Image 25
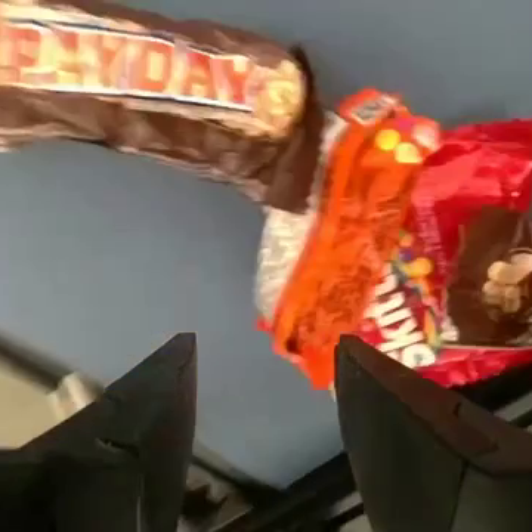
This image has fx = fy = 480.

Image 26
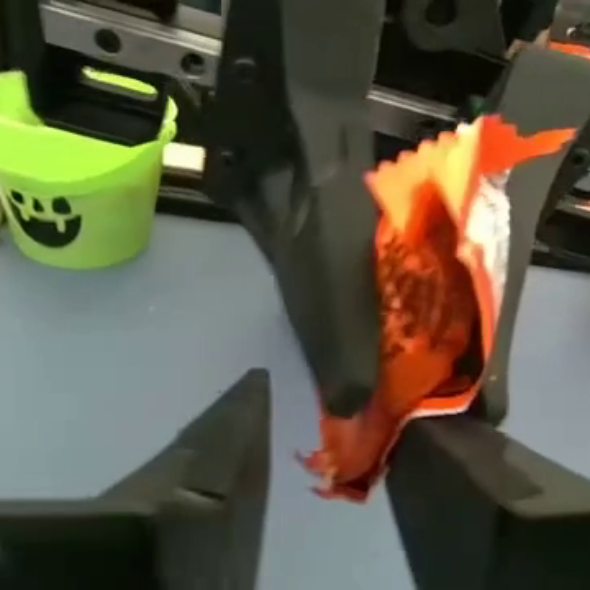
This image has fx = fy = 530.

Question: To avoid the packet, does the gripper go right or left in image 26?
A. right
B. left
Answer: B. left

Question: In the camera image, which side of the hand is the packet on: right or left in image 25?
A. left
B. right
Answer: A. left

